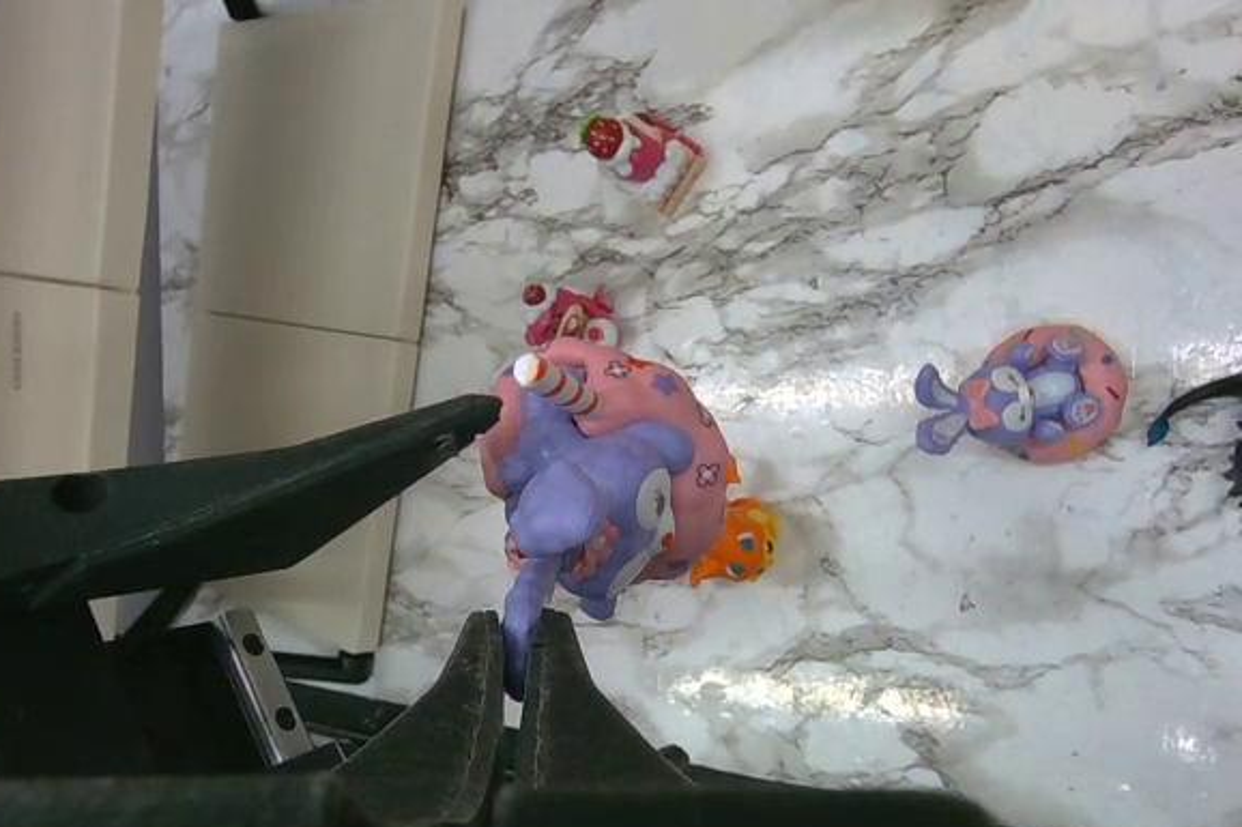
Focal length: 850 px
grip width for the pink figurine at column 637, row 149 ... 4.0 cm
